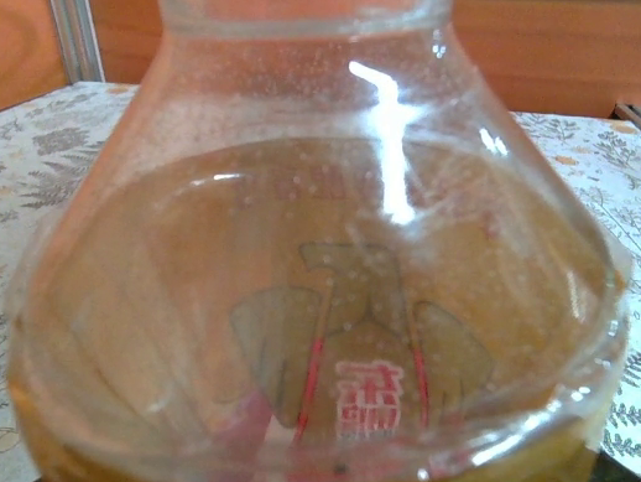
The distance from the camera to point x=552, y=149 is 0.47 m.
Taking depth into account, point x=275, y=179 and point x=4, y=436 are 0.18 m apart.
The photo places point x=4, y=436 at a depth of 0.19 m.
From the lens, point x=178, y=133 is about 0.35 m away.
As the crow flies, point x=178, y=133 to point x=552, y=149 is 0.35 m.
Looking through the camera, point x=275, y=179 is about 0.30 m away.
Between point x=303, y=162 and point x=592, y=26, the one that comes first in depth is point x=303, y=162.
